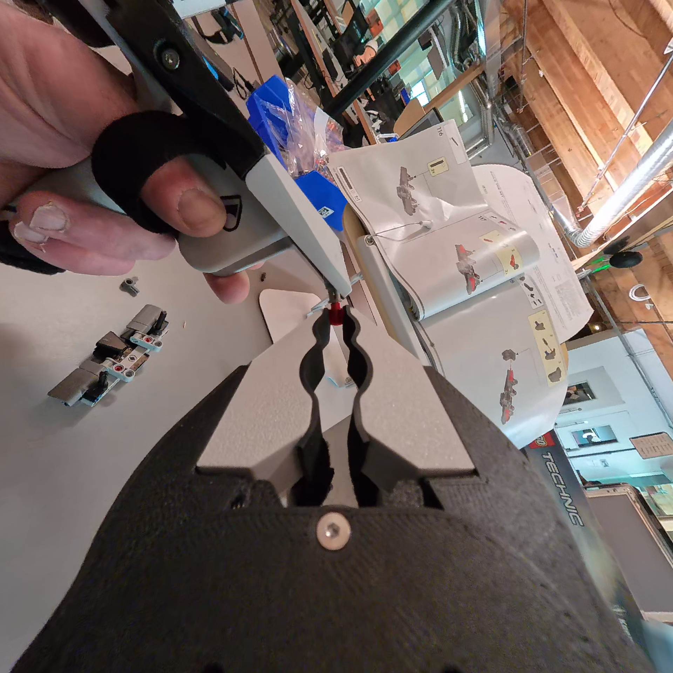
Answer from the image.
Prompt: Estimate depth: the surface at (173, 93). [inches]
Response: About 3.8 in

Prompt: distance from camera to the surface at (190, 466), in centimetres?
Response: About 6.4 cm

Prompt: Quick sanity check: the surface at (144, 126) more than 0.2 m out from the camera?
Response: No

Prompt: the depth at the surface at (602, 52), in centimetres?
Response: About 341.6 cm

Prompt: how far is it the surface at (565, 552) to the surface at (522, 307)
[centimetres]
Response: About 38.2 cm

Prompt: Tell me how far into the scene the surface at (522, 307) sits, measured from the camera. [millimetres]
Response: About 367 mm

